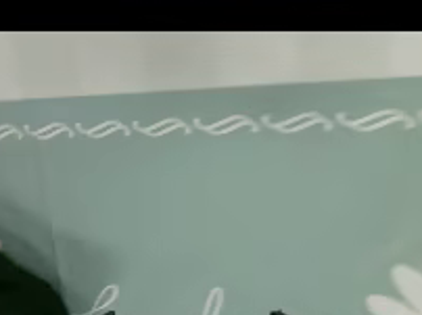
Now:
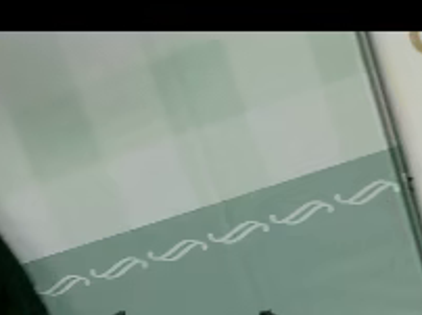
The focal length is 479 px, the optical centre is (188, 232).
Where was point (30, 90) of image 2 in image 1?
out of view
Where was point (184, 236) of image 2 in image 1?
out of view
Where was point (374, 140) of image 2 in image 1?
out of view
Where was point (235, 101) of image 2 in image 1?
out of view
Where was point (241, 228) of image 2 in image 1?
out of view
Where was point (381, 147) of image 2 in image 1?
out of view
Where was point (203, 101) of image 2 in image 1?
out of view
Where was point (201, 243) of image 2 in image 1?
out of view
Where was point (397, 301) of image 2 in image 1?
out of view
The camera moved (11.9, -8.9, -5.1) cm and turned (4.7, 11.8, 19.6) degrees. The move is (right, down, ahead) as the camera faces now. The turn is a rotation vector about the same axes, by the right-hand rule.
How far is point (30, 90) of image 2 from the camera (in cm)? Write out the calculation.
Same point in image 1: out of view, so can't triangulate
Depth by eye ≈ 25.6 cm
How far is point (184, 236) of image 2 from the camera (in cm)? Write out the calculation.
Same point in image 1: out of view, so can't triangulate
Depth by eye ≈ 27.1 cm
